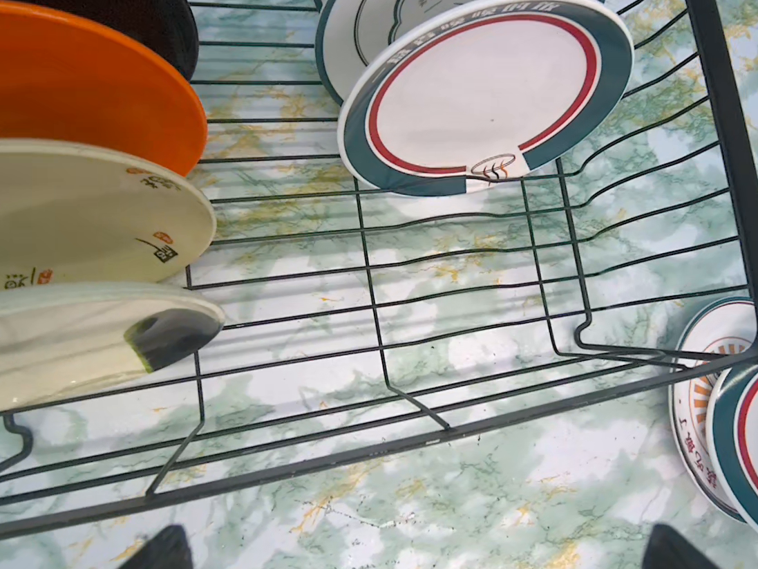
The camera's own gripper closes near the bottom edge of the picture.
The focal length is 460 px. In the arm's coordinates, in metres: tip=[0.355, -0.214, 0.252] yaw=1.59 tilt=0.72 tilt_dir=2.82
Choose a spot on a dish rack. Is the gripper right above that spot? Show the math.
Dish rack: pixel (318, 247)
Spot straight below the gripper: (312, 436)
Gap right in the picture ~ 0.000 m
Gap up in the picture ~ 0.125 m
Picture right, in the arm's axes = (cos(yaw), sin(yaw)) = (cos(1.59), sin(1.59)) = (-0.019, 1.000)
Picture up, in the arm's axes = (-sin(yaw), cos(yaw)) = (-1.000, -0.019)
Move = gap right * picture right + gap up * picture up = 0.000 * (-0.019, 1.000) + 0.125 * (-1.000, -0.019) = (-0.125, -0.002) m
Target = tip + move = (0.355, -0.214) + (-0.125, -0.002) = (0.230, -0.216) m
Distance to move = sqrt((-0.125)**2 + (-0.002)**2) = 0.125 m
Lined up (within 0.02 m)? 0.125 >= 0.02, so no
